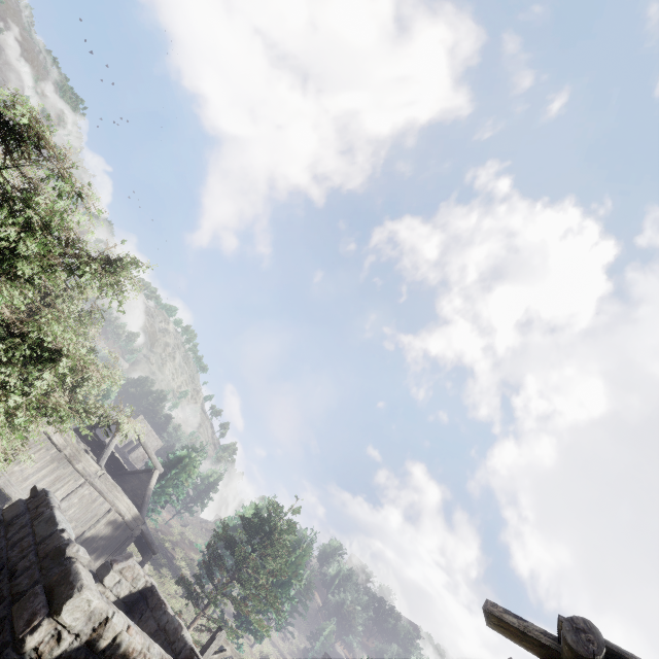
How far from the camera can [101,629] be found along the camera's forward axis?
5035 millimetres

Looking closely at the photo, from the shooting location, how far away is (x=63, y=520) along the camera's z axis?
6.51 meters

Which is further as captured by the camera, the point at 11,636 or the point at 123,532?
the point at 123,532

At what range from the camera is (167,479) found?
105 ft

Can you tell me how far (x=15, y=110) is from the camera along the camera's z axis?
346cm

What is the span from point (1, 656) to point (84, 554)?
4.73 ft

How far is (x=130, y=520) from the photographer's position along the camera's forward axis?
796 inches

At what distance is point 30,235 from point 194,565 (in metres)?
55.5

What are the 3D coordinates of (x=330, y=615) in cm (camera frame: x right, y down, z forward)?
(11, 6249, 7206)

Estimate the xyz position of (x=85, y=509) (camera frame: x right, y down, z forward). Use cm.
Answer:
(-1377, 1016, 1862)

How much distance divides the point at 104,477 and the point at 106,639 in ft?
58.0

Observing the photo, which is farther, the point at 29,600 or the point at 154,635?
the point at 154,635

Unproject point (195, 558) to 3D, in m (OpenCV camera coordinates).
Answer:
(-20.43, 34.83, 50.09)

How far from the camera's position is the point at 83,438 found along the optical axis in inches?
1005

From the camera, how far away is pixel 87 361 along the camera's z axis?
18.3 feet

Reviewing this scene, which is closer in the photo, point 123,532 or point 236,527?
point 123,532

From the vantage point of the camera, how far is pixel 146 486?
24.0m

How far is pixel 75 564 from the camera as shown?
17.2 ft

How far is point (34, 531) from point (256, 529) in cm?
1797

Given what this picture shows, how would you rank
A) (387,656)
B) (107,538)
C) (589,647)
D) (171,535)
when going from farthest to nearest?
(387,656) → (171,535) → (107,538) → (589,647)

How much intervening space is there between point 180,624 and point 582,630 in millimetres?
10834

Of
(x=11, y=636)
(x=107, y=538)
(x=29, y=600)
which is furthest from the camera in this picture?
(x=107, y=538)

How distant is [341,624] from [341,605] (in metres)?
4.33
